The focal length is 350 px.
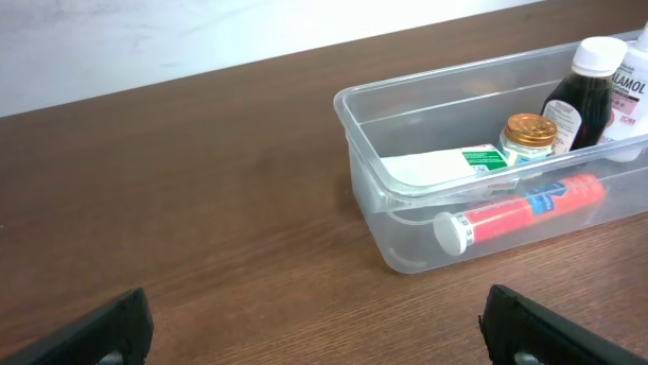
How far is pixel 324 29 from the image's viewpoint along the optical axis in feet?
1.96

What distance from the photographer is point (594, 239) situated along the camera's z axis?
27.5 cm

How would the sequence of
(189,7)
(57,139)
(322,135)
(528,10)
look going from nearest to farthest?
(322,135) → (57,139) → (189,7) → (528,10)

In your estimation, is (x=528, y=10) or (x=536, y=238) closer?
(x=536, y=238)

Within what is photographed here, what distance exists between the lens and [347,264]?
0.908ft

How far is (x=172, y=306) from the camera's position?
10.32 inches

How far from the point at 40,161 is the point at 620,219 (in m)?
0.62

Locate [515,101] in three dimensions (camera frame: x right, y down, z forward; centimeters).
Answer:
(17.4, -7.3, 31.2)

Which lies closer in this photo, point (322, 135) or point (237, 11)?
point (322, 135)

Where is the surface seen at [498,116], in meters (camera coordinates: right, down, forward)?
(0.162, -0.061, 0.319)

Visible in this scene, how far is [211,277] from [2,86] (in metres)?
0.50

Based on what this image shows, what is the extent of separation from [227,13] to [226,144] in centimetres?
24.9

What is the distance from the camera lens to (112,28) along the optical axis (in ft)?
1.64

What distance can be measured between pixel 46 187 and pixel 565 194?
0.52 meters

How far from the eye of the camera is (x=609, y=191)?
264 millimetres

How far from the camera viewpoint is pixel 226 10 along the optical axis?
0.53 m

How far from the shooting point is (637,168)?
0.25 m

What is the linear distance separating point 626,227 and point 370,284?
217mm

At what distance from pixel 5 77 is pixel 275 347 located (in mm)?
573

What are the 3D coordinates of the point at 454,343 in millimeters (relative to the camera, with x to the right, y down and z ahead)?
(86, 106, 225)

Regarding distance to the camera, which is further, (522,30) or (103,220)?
(522,30)

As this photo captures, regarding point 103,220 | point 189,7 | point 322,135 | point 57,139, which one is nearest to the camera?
point 103,220

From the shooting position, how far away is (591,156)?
22.0 centimetres
